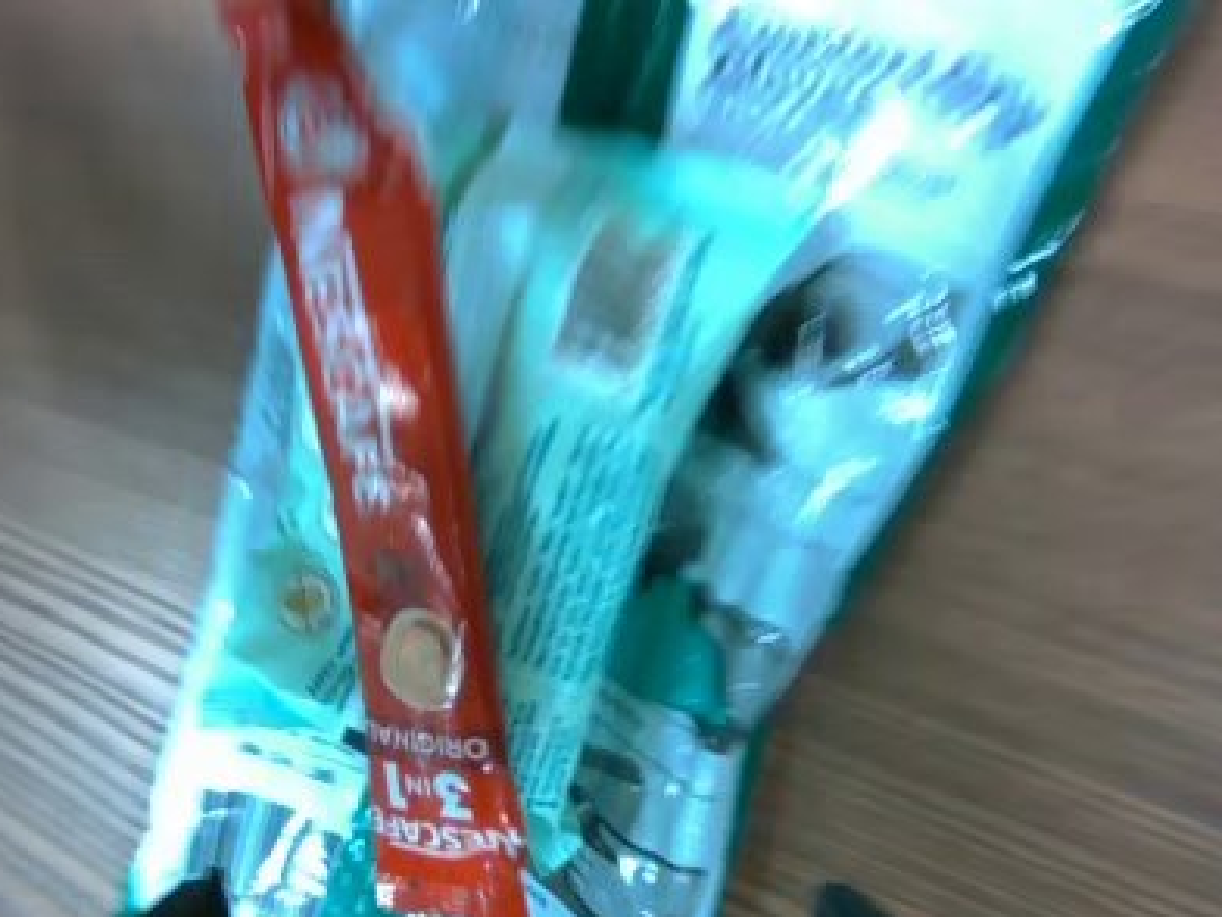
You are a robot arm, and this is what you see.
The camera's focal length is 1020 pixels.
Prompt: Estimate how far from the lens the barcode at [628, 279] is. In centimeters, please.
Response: Approx. 14.8 centimeters.

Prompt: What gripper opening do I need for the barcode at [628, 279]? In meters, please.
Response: Approx. 0.014 meters.

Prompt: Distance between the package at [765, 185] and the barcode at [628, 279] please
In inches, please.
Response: Approx. 1.1 inches.

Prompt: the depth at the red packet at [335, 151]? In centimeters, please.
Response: Approx. 14.4 centimeters.

